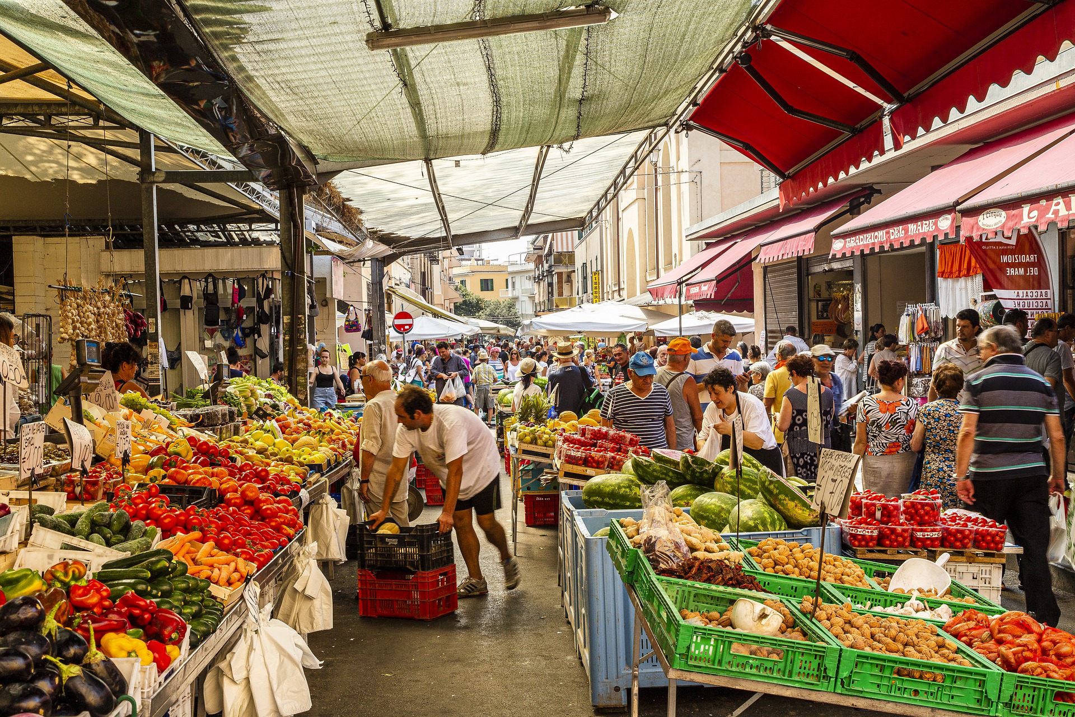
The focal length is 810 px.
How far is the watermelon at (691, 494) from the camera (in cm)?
561.3
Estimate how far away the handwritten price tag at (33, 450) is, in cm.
388.9
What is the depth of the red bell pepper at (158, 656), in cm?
302.9
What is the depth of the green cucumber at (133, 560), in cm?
363.9
